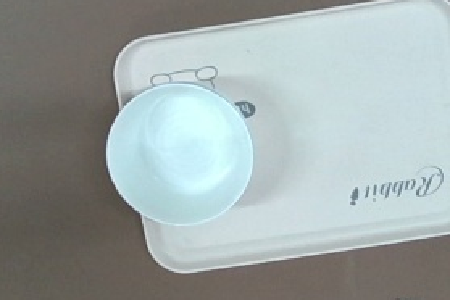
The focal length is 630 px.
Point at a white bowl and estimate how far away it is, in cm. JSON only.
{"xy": [181, 154], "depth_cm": 54.5}
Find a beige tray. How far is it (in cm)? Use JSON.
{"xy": [375, 104], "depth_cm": 55.2}
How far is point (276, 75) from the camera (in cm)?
54.9
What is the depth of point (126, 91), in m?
0.552
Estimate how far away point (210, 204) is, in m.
0.524
